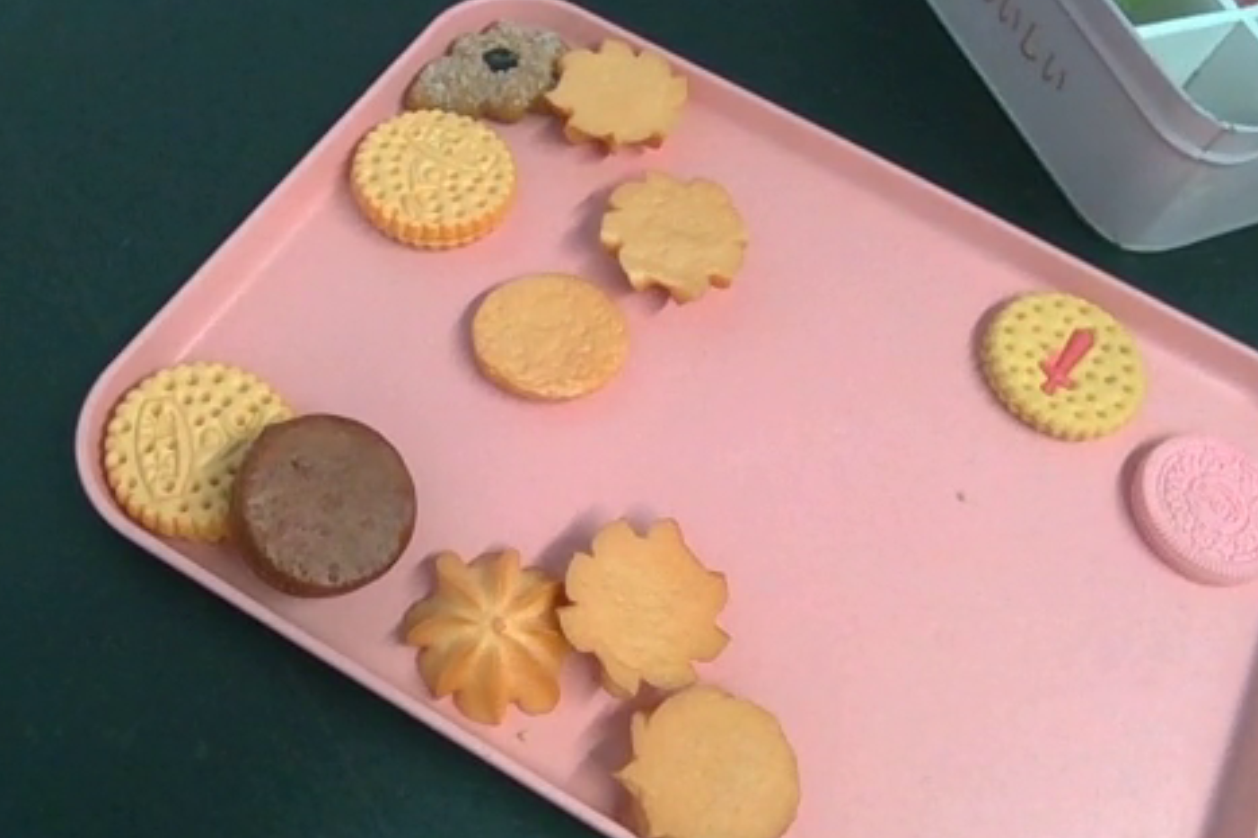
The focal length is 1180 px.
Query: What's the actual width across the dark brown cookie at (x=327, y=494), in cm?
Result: Somewhere near 4 cm.
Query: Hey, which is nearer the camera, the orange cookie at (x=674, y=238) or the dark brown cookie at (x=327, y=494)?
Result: The dark brown cookie.
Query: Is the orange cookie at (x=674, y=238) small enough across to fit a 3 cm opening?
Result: No
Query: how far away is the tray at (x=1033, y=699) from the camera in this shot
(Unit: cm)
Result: 30 cm.
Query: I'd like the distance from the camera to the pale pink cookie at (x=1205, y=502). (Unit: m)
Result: The pale pink cookie at (x=1205, y=502) sits about 0.32 m away.
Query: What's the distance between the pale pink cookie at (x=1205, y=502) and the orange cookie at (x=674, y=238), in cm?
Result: Around 17 cm, point to point.
